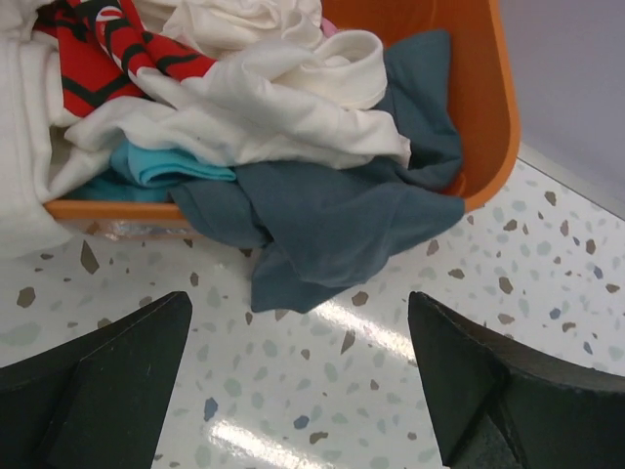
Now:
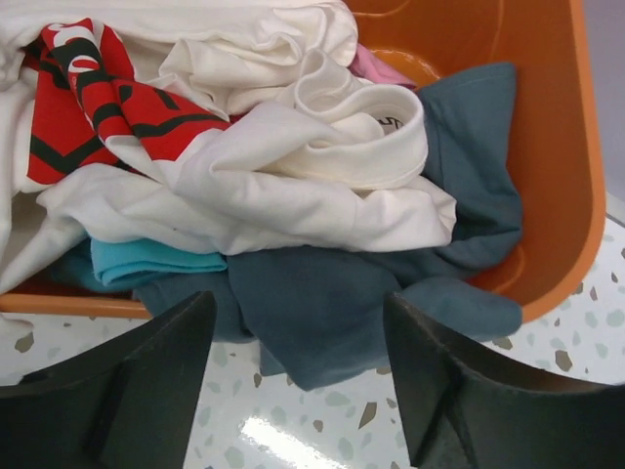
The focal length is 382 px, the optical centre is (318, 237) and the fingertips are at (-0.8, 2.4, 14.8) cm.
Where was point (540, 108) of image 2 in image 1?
[469, 63]
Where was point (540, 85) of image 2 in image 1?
[468, 45]
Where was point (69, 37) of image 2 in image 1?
out of view
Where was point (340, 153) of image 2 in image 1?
[324, 73]
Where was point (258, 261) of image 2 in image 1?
[261, 170]
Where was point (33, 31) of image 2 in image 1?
out of view
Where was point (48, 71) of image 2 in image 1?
[67, 27]
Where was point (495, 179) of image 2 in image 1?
[439, 122]
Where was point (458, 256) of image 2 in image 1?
[415, 177]
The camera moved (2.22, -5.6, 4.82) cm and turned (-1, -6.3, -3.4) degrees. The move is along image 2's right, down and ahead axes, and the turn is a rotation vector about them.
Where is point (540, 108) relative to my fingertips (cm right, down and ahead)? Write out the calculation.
Match in image 1: (469, 63)
Lens distortion: small
Without the rotation = (469, 63) rotated by (1, 6.3, 3.4) degrees = (533, 56)
Disparity in y = 56 - 108 = -52 px
Pixels from centre = 56 - 237 = -181 px
Depth = (focal length * move down - pixels from centre * move ahead) / disparity = (382 * (-5.6) - (-181) * 4.82) / (-52) = (-2139.2 - (-872.42)) / (-52) = -1266.78 / (-52) = 24.4 cm
Right of the camera ~ 14.4 cm
Down from the camera ~ -8.3 cm
Offset = (right, down, depth) - fingertips = (14.4, -8.3, 24.4) - (-0.8, 2.4, 14.8) = (15.2, -10.7, 9.6) cm
Between the fingers? no
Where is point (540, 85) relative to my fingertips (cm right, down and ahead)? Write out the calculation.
Match in image 1: (468, 45)
Lens distortion: small
Without the rotation = (468, 45) rotated by (1, 6.3, 3.4) degrees = (533, 37)
Disparity in y = 37 - 85 = -48 px
Pixels from centre = 37 - 237 = -200 px
Depth = (focal length * move down - pixels from centre * move ahead) / disparity = (382 * (-5.6) - (-200) * 4.82) / (-48) = (-2139.2 - (-964)) / (-48) = -1175.2 / (-48) = 24.5 cm
Right of the camera ~ 14.4 cm
Down from the camera ~ -9.9 cm
Offset = (right, down, depth) - fingertips = (14.4, -9.9, 24.5) - (-0.8, 2.4, 14.8) = (15.2, -12.3, 9.7) cm
Between the fingers? no
